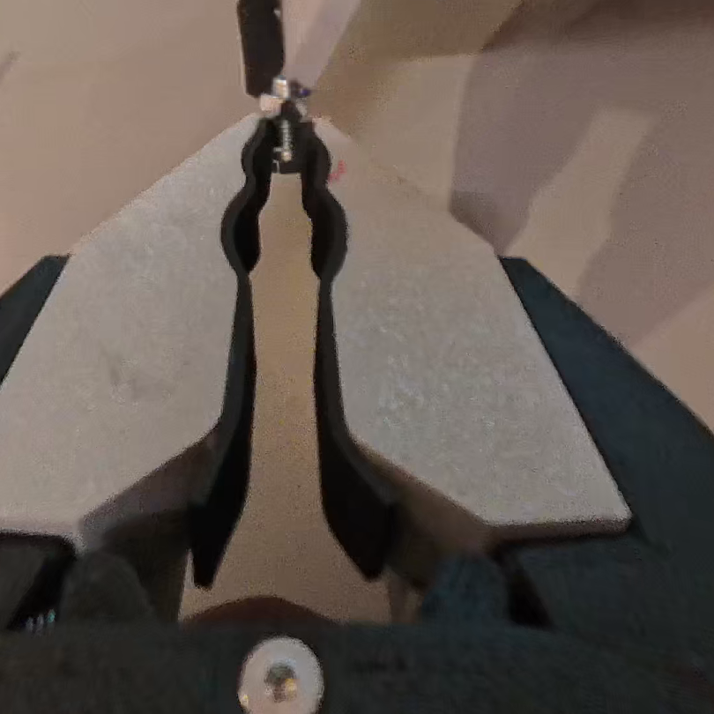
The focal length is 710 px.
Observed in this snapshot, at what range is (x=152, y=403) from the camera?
0.077 metres

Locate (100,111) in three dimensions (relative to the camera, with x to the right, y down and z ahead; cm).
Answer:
(-11.8, -11.2, 29.9)

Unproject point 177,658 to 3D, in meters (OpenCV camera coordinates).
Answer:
(-0.013, 0.021, 0.057)

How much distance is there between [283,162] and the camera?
0.133m

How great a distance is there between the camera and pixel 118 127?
0.290 meters

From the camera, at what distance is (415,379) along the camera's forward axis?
82 mm

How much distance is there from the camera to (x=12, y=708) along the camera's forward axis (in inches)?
2.10

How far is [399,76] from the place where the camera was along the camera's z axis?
0.240 m

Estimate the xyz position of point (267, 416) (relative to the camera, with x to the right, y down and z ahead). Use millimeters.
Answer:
(-27, 15, 215)

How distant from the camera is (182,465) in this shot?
0.236 feet

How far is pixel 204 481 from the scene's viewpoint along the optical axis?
0.073 metres

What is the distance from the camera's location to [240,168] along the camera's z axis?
4.26 inches
